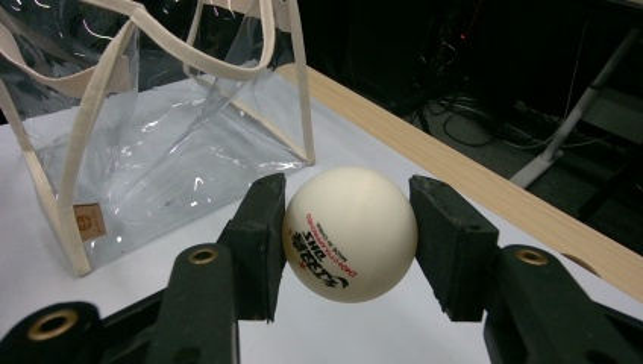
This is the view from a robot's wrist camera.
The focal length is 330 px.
So between the small tan label and the white table tennis ball, which one is the smaller item in reality?
a) the white table tennis ball b) the small tan label
b) the small tan label
Which horizontal direction does the small tan label take toward the white table tennis ball in this image, right or left?
a) right b) left
a) right
The bag near column 156, row 117 doesn't move. Which way, right or left, does the white table tennis ball need to travel in the image to reach it?
a) right b) left
b) left
Along the camera's depth axis, is the white table tennis ball farther or closer than the small tan label?
a) closer b) farther
a) closer
From the camera's point of view, does the small tan label need to move closer or farther to get to the bag near column 156, row 117?
a) closer b) farther
b) farther
To land on the bag near column 156, row 117, should the white table tennis ball move up or down on screen?
a) down b) up
b) up
Image question: is the small tan label up or down from the bag near column 156, row 117?
a) up b) down
b) down
